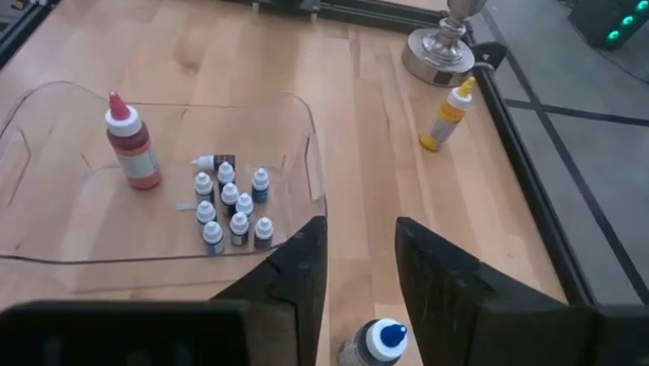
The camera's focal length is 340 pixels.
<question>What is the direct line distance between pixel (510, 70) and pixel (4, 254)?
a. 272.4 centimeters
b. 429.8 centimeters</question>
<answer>a.</answer>
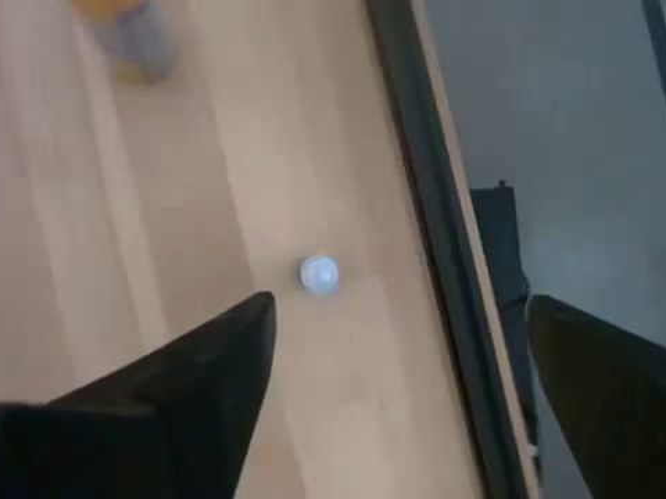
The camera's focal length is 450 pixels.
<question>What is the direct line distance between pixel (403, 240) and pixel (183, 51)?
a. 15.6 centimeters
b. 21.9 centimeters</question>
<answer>a.</answer>
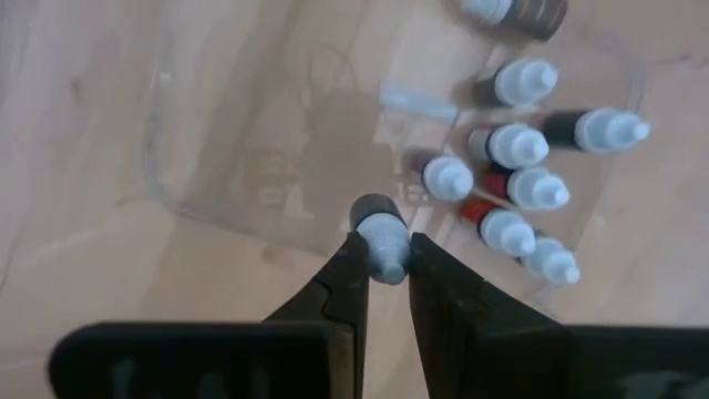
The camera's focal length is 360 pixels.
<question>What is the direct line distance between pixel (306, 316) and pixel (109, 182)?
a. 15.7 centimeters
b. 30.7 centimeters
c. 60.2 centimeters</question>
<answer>a.</answer>
